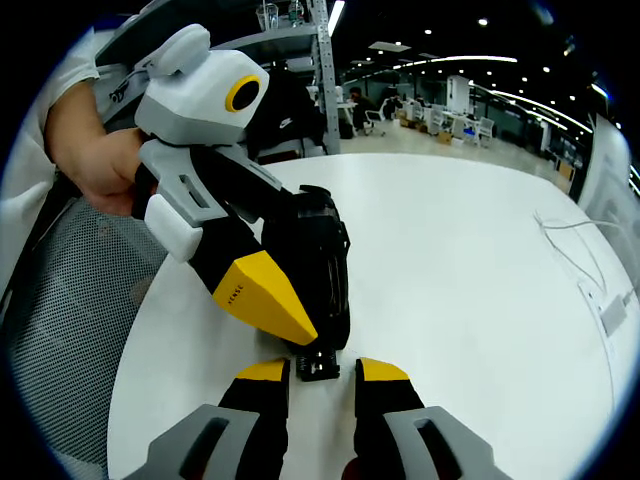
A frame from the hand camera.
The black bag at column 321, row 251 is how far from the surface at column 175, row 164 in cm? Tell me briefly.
About 9 cm, straight-line.

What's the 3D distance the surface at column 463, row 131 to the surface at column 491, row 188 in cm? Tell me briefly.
It comes to 370 cm.

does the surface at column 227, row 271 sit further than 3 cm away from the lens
yes

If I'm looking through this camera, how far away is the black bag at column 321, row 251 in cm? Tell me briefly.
Looks like 11 cm.

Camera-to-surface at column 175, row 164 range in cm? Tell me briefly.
Depth: 8 cm.

